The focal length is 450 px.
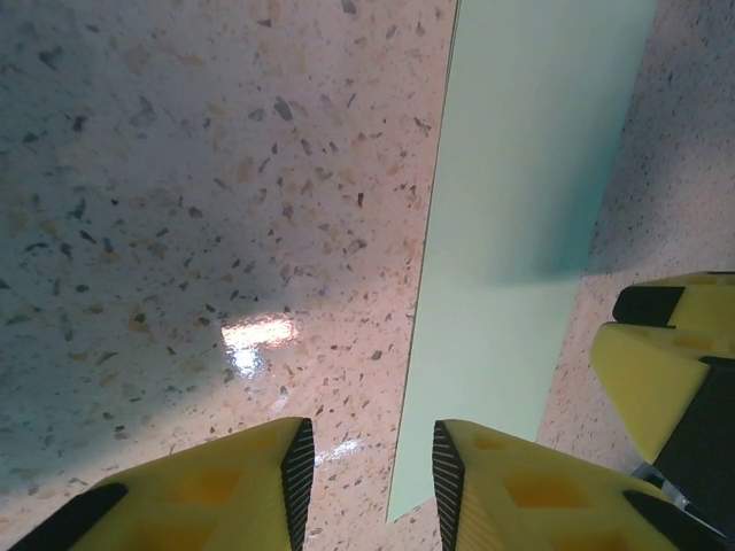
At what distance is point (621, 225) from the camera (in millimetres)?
212

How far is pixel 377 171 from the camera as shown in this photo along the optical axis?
0.370ft

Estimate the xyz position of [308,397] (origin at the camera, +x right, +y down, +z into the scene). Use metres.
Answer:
(-0.016, 0.034, 0.122)

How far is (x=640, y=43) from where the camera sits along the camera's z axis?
172 millimetres

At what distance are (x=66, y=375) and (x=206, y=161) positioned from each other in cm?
4.8

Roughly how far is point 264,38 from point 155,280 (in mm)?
52

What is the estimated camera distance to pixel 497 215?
5.86 inches

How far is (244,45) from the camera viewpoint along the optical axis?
8.4 cm

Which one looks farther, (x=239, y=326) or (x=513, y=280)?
(x=513, y=280)

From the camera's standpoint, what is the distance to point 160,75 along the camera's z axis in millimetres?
77

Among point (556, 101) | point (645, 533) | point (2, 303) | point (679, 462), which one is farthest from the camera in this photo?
point (556, 101)

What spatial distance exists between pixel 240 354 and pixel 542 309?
13.4cm

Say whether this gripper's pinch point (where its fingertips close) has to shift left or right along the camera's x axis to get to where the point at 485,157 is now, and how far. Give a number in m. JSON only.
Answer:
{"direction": "right", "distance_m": 0.035}

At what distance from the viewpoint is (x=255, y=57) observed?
86 millimetres

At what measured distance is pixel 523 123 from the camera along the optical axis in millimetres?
142

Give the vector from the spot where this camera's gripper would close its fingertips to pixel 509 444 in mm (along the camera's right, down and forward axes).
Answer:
(23, -5, -18)

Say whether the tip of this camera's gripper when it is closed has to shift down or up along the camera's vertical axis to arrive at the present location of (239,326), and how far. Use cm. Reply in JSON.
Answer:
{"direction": "up", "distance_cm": 2.2}

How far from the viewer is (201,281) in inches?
3.68

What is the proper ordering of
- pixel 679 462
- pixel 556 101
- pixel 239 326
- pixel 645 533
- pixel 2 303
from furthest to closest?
pixel 556 101, pixel 679 462, pixel 239 326, pixel 2 303, pixel 645 533

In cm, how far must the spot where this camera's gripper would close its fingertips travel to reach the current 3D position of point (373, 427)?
5.3

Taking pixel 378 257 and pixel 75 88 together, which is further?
pixel 378 257

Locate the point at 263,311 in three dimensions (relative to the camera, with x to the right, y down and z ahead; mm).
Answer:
(-24, 9, 105)

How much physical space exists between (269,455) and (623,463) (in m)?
0.372

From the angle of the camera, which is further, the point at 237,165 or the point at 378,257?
the point at 378,257

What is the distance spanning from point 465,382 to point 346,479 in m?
0.057

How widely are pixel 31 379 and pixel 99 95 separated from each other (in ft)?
0.168

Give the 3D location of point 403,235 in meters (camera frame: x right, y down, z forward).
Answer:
(0.010, -0.011, 0.125)
